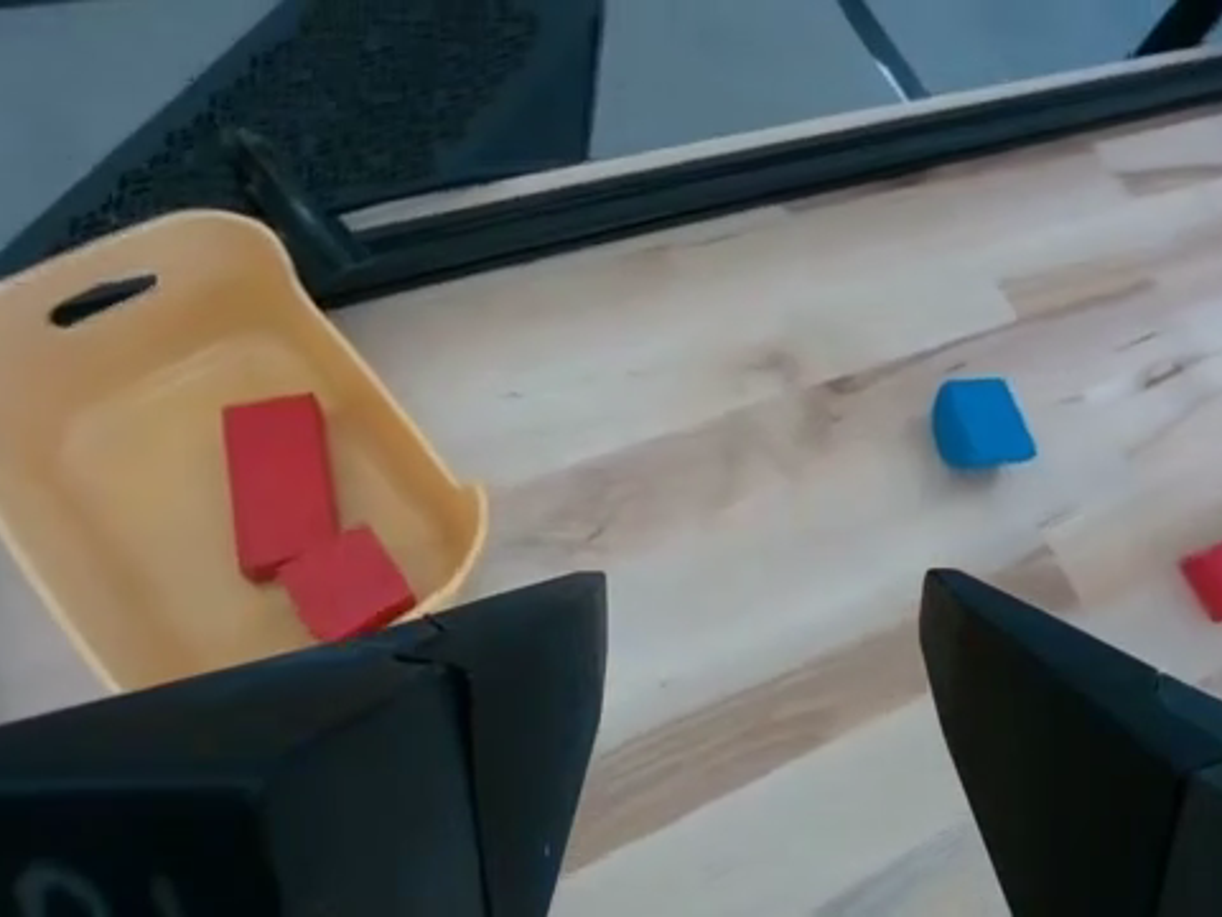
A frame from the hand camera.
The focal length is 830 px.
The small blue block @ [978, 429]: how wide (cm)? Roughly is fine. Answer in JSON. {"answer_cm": 4}
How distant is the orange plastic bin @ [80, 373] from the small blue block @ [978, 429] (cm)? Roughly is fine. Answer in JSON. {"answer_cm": 33}
